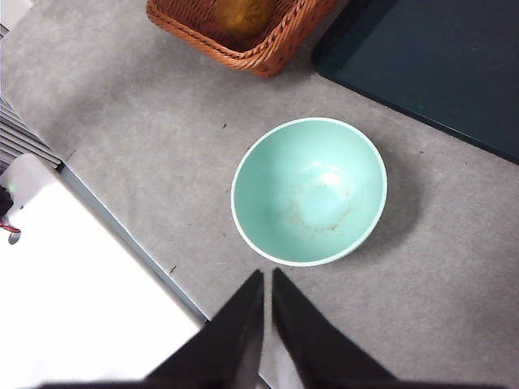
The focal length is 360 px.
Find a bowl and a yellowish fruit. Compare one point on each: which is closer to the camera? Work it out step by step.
Bowl: pixel (308, 192), depth ≈ 33.1 cm
Yellowish fruit: pixel (244, 14), depth ≈ 37.6 cm
Compare the depths: 33.1 < 37.6
Answer: bowl
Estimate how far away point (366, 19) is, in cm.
37.4
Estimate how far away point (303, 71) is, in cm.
38.2
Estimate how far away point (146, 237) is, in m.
0.38
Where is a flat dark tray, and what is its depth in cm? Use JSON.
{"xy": [438, 66], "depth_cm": 32.9}
